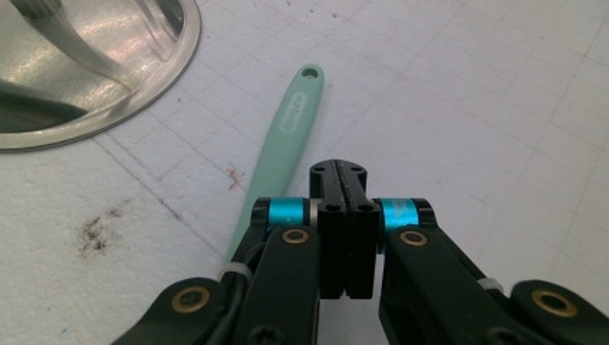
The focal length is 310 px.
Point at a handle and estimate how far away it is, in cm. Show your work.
Pixel: (290, 135)
Opposite edges: (259, 156), (293, 170)
Size in pixels = sqrt((293 - 259)^2 + (170 - 156)^2) = 37 px
True size ≈ 1.7 cm
Distance = focal length * true size / size in pixels = 310 * 1.7 / 37 = 14.2 cm
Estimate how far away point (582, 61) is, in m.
0.17
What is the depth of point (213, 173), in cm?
13.4
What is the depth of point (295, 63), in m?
0.17
